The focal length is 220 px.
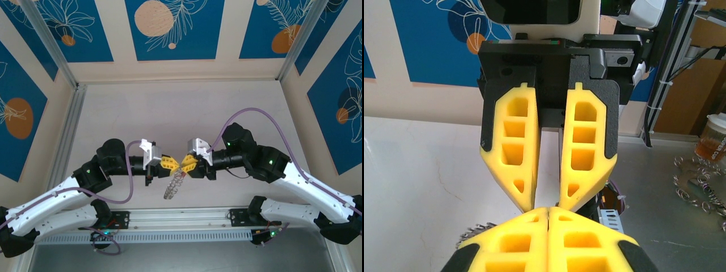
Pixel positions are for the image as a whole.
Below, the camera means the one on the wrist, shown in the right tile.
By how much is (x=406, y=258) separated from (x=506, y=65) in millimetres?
420

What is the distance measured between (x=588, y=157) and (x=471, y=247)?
65mm

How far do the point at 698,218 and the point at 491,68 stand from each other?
57.5 centimetres

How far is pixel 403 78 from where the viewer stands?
0.707m

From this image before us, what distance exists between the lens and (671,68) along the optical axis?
635 mm

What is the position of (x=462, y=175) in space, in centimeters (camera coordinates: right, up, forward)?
(-20.9, -10.0, 55.7)

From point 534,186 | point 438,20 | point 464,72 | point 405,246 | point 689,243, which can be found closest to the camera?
point 534,186

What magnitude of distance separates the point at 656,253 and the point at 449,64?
28.36 inches

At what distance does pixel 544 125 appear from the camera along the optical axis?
0.167m

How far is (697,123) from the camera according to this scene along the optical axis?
3.216 ft

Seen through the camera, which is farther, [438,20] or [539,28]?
[438,20]

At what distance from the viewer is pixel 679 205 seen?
1.727 feet

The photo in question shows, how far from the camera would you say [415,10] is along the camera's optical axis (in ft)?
1.974

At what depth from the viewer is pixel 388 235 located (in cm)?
41.3

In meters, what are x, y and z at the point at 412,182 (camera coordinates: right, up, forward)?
(-0.317, -0.110, 0.525)

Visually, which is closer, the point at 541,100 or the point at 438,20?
the point at 541,100

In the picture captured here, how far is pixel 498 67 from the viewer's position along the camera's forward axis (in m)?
0.128
